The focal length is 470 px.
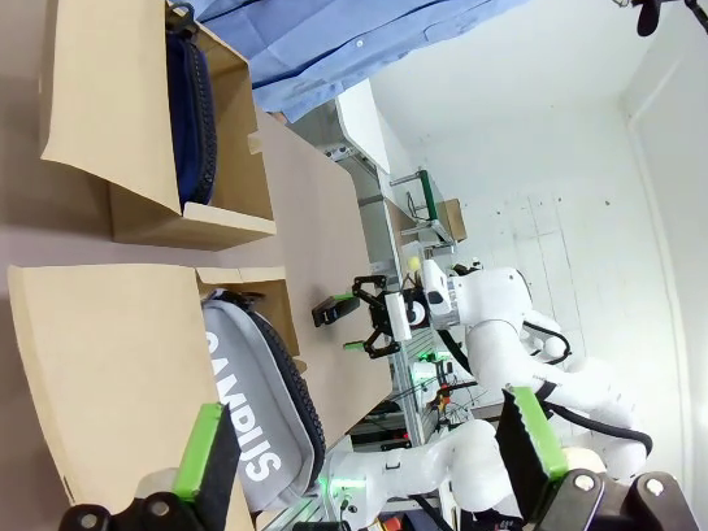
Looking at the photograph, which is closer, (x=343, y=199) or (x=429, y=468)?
(x=429, y=468)

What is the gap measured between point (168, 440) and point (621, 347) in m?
4.701

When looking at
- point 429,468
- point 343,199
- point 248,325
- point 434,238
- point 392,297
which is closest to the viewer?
point 248,325

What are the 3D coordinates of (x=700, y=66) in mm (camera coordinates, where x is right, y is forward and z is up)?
(2659, 2684, 1556)

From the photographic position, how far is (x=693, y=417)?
11.617ft

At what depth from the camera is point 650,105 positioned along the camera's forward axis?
3.598 m

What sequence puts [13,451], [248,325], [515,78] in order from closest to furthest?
[13,451], [248,325], [515,78]

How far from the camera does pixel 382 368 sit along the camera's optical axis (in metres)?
1.158

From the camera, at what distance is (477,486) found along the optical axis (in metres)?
0.878

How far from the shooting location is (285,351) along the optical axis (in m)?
0.403

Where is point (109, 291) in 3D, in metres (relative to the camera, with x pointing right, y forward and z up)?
(-0.152, 0.267, -0.015)

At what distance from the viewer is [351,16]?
0.695 m

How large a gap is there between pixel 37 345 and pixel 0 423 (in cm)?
12.4

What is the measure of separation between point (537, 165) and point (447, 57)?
160.1cm

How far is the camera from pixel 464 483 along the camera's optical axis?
898mm

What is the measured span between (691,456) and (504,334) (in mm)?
4497

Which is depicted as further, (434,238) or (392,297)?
(434,238)

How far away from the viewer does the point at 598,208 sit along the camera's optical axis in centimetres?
411.8

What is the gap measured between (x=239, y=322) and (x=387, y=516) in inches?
37.81

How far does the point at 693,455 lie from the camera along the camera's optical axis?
3.509 m

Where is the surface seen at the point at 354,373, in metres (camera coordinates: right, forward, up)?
(0.000, 0.959, -0.223)

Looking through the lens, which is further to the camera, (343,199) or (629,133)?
(629,133)

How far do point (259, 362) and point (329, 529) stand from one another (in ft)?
2.024
